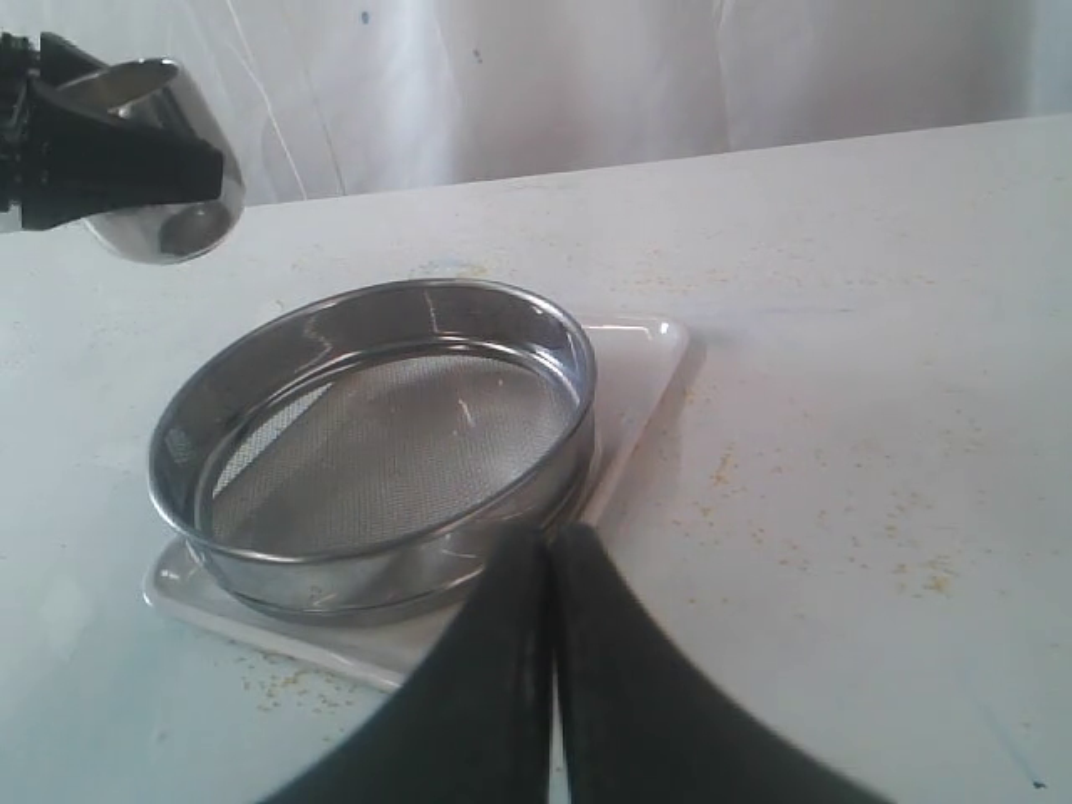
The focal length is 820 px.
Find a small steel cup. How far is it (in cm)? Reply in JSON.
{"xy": [170, 233], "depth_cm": 29.5}
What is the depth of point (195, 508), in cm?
38.7
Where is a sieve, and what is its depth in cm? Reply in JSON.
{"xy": [344, 464], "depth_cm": 42.4}
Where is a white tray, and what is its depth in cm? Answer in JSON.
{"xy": [639, 350], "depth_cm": 46.5}
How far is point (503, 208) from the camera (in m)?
0.681
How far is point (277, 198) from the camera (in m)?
0.891
